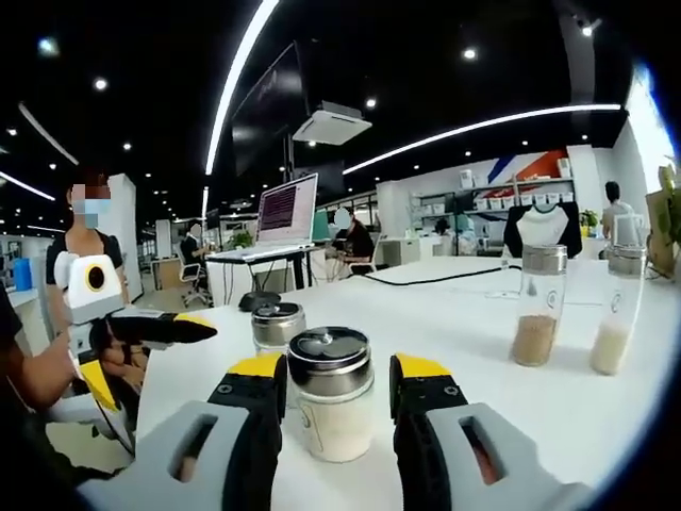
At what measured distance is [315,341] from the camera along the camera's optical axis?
11.1 centimetres

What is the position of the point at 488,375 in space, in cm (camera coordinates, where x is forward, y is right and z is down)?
(16.0, 14.8, 11.8)

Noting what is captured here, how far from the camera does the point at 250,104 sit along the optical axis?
75.0 cm

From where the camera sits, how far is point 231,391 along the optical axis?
0.210 feet

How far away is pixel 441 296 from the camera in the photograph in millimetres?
441

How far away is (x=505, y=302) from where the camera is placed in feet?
1.080

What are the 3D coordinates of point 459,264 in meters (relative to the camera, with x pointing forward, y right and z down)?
(0.789, 0.472, 0.038)

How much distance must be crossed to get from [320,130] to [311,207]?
2801mm

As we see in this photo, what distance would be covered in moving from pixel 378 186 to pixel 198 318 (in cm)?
569.9

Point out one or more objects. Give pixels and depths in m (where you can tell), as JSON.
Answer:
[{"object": "white table", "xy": [500, 394], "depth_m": 0.128}, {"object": "laptop", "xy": [285, 211], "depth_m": 0.798}, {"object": "short glass seasoning bottle", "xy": [330, 394]}]

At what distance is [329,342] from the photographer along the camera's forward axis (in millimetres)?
110

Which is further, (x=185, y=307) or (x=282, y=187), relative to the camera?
(x=185, y=307)

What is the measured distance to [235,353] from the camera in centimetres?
25.8

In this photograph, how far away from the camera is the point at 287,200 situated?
0.798 m

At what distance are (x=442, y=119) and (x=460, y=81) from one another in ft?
3.710

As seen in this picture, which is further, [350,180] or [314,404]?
[350,180]

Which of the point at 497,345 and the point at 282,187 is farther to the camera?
the point at 282,187

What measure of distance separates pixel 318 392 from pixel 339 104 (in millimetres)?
3407
